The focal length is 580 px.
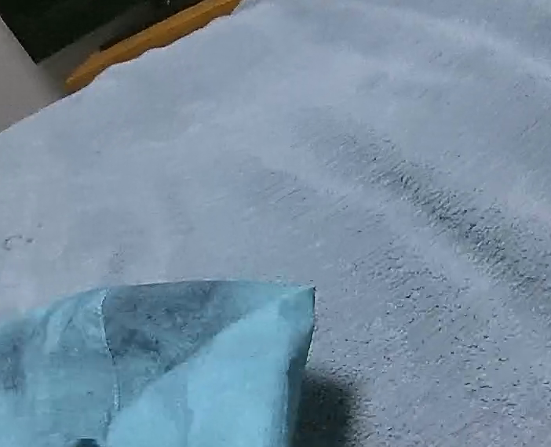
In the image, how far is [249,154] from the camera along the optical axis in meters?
0.33

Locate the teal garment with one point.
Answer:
[143,380]

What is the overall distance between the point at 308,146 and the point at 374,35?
132 mm

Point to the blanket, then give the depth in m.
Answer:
[489,159], 0.239 m

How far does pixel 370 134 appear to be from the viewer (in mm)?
293

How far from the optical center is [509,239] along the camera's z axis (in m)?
0.20

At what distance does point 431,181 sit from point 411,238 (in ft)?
0.11

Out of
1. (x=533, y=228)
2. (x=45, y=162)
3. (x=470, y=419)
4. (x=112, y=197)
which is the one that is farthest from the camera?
(x=45, y=162)

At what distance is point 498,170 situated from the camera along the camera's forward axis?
23.1 cm

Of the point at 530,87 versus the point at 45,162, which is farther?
the point at 45,162

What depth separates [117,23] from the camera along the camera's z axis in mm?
1448

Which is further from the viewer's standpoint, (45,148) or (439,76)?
(45,148)

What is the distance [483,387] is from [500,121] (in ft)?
0.47

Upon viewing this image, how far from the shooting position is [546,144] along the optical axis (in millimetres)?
229

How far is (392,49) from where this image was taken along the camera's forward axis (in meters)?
0.36

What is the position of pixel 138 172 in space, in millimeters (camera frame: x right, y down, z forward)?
(-90, -35, 385)

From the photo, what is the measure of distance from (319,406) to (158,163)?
0.24 m

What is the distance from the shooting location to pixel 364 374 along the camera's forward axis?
0.18m

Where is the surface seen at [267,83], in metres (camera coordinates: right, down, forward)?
(-0.004, -0.099, 0.405)
